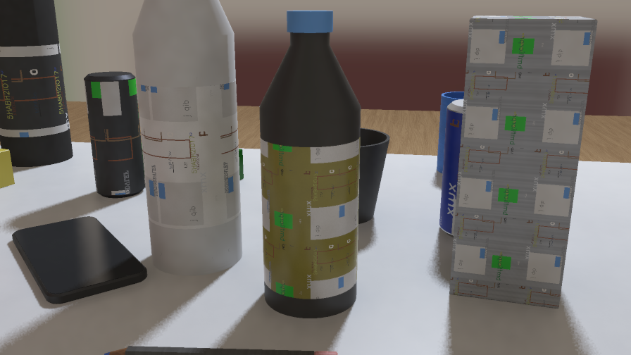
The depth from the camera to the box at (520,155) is 395 mm.
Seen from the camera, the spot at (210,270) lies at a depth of 470 mm.
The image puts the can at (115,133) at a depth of 626 mm.
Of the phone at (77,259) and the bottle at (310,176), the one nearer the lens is the bottle.
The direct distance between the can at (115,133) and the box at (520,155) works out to 422 mm.
